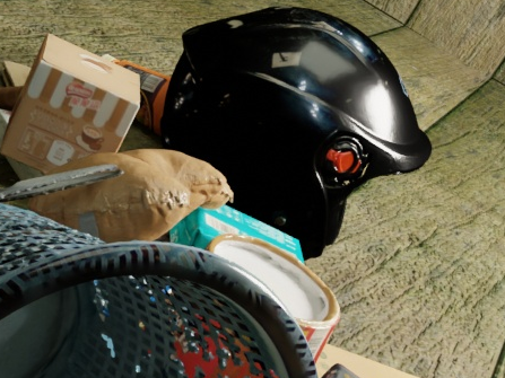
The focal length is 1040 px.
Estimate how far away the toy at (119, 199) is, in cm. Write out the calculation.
Edge pixels: (28, 200), (233, 193)
Real size ~ 16.7 cm
Size in pixels = sqrt((233 - 28)**2 + (200 - 193)**2) = 205 px
Depth = focal length * real size / size in pixels = 1040 * 16.7 / 205 = 84.7 cm
